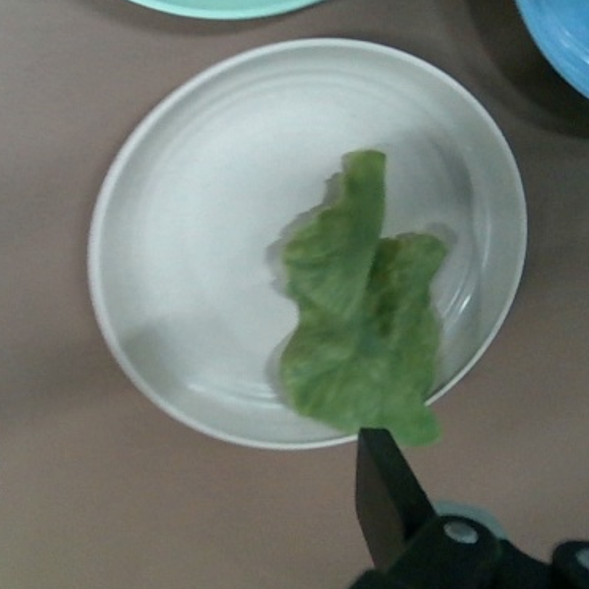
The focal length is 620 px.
forward reach from the fingertips to the beige plate seen at column 181, row 250: 13.1 centimetres.
Up/down (gripper camera) from the gripper's centerline to the beige plate seen at column 181, row 250: Up.
